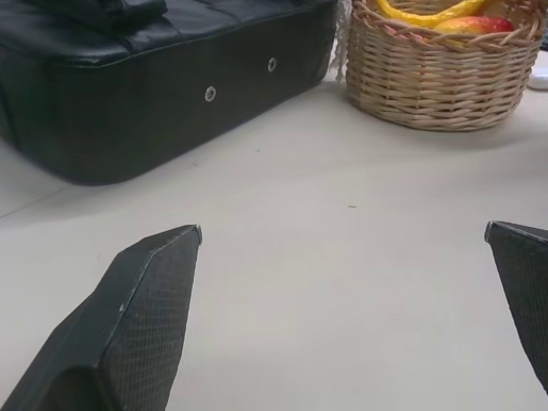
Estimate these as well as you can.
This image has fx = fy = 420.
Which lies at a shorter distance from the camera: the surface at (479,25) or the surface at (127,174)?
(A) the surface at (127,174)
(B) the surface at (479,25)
(A) the surface at (127,174)
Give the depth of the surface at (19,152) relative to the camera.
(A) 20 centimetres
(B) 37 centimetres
(B) 37 centimetres
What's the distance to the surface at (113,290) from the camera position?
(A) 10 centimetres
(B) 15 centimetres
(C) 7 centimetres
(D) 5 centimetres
(C) 7 centimetres
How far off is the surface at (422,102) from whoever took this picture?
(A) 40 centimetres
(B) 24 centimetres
(A) 40 centimetres
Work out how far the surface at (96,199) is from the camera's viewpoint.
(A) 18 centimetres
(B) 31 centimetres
(B) 31 centimetres
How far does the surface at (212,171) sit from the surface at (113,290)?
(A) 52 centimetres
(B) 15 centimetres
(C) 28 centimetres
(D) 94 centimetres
(C) 28 centimetres
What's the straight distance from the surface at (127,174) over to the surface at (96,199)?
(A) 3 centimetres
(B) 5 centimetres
(A) 3 centimetres
